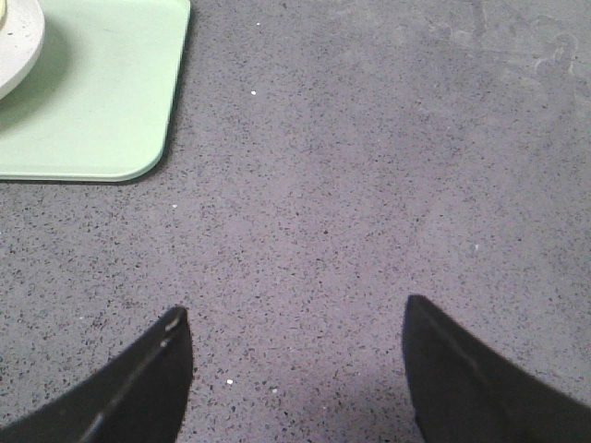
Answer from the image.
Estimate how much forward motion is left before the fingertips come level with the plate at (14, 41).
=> 0.334 m ahead.
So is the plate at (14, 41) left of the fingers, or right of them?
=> Looks like left.
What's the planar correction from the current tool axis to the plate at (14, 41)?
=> Go 0.253 m left and 0.069 m up.
